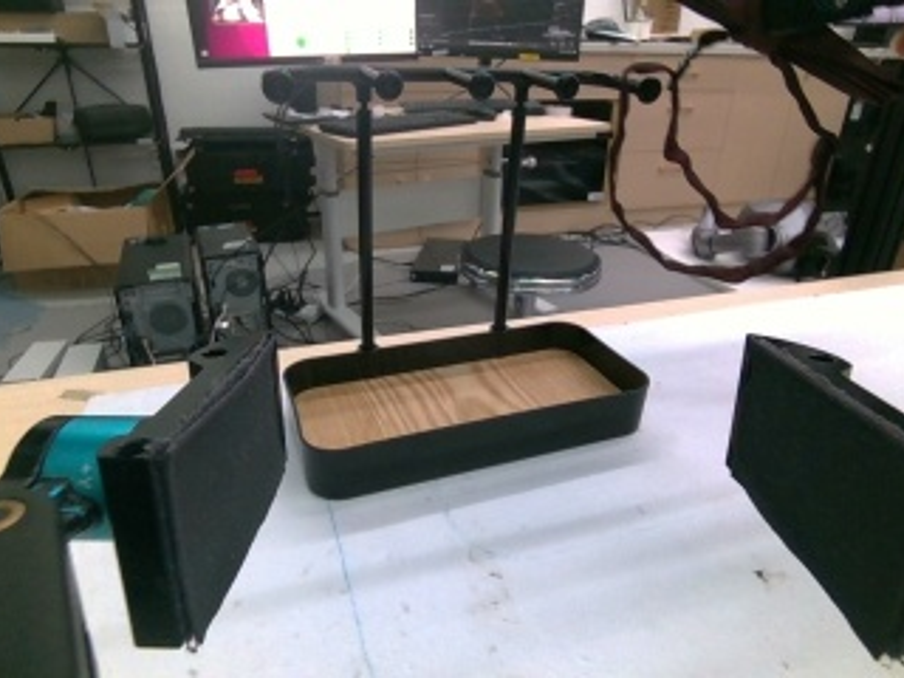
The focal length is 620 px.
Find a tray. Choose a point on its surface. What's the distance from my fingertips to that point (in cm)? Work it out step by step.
Where the fingertips would meet: at (499, 379), depth ≈ 11.4 cm
Tray: at (470, 436), depth ≈ 32.3 cm
Ahead = object depth − fingertip depth = 32.3 − 11.4 = 20.9 cm
Right of the fingertips ≈ 0.3 cm
Down from the fingertips ≈ 4.4 cm
Straight-line distance = √(ahead² + right² + down²) = √(20.9² + 0.3² + 4.4²) = 21.4 cm
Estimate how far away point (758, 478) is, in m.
0.092
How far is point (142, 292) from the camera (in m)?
1.395
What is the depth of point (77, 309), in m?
2.162
